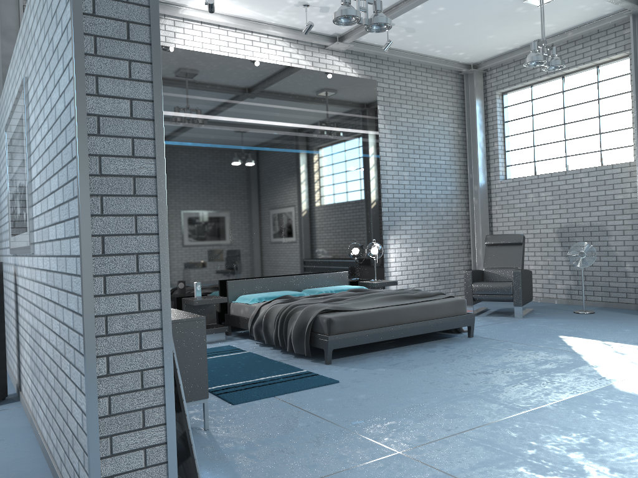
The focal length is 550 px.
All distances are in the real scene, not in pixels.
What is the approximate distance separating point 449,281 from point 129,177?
7.86 m

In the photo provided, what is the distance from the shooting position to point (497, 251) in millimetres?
7975

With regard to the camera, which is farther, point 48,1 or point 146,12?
point 48,1

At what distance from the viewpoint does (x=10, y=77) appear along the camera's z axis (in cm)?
403

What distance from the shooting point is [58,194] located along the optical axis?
7.75 ft

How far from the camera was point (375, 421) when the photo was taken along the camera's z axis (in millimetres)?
3351

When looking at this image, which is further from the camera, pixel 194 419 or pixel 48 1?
pixel 194 419

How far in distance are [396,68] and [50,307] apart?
7252 mm

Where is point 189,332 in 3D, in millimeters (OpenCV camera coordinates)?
(-761, 552, 3254)

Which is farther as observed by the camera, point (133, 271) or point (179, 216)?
point (179, 216)

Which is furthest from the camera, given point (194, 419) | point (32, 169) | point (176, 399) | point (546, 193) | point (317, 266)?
point (546, 193)

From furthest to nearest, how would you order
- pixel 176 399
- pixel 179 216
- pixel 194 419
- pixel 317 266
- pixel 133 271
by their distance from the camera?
pixel 317 266
pixel 179 216
pixel 194 419
pixel 176 399
pixel 133 271

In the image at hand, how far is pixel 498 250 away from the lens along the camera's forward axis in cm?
797

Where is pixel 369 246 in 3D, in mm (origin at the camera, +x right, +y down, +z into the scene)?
(715, 102, 7873)

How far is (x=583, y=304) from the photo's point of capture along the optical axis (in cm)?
740

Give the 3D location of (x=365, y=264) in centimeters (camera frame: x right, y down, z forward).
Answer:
(68, 37, 813)

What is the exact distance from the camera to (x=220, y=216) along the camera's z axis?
22.6 ft

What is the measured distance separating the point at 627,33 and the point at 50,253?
782cm

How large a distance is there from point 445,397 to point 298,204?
166 inches

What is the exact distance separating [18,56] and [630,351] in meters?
5.38

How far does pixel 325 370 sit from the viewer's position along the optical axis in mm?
4727

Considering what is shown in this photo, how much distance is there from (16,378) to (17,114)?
2200 millimetres

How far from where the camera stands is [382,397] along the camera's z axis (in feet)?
12.6
